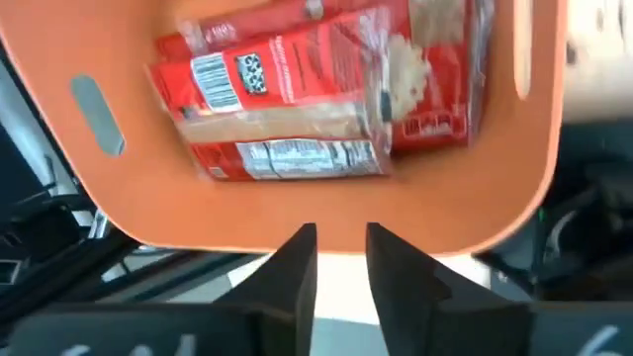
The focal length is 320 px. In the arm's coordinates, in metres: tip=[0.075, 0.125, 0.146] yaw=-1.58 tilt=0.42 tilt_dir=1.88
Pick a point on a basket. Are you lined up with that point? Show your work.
Basket: pixel (460, 196)
Spot straight below the gripper: (402, 130)
Error right in the picture ≈ 0.039 m
Error up in the picture ≈ -0.022 m
Picture right, in the arm's axes = (cos(yaw), sin(yaw)) = (cos(-1.58), sin(-1.58)) = (-0.009, -1.000)
Picture up, in the arm's axes = (-sin(yaw), cos(yaw)) = (1.000, -0.009)
Move = error right · picture right + error up · picture up = 0.039 · (-0.009, -1.000) + (-0.022) · (1.000, -0.009) = (-0.022, -0.039) m
Target = tip + move = (0.075, 0.125) + (-0.022, -0.039) = (0.053, 0.086) m
Distance to move = √((-0.022)² + (-0.039)²) = 0.045 m
Lined up (within 0.02 m)? 0.045 ≥ 0.02, so no
